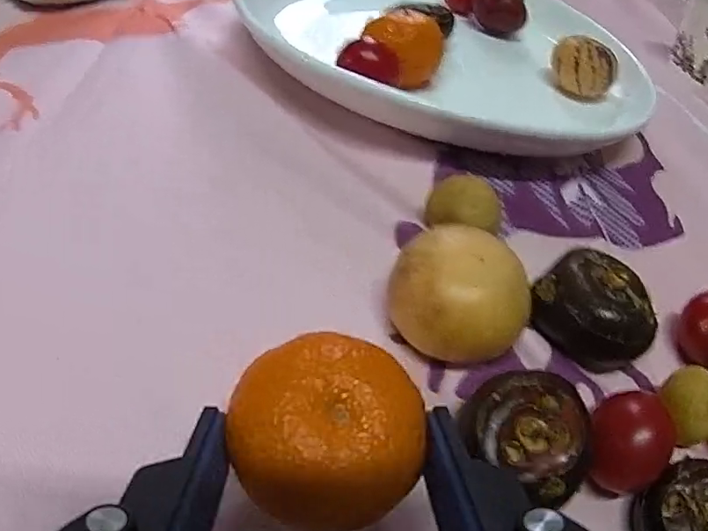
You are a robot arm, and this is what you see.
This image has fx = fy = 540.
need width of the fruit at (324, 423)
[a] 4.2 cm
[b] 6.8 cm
[a] 4.2 cm
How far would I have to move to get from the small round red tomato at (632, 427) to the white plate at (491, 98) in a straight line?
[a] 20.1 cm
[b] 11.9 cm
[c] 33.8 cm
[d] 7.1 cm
[a] 20.1 cm
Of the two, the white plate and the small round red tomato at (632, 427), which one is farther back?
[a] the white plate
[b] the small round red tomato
[a] the white plate
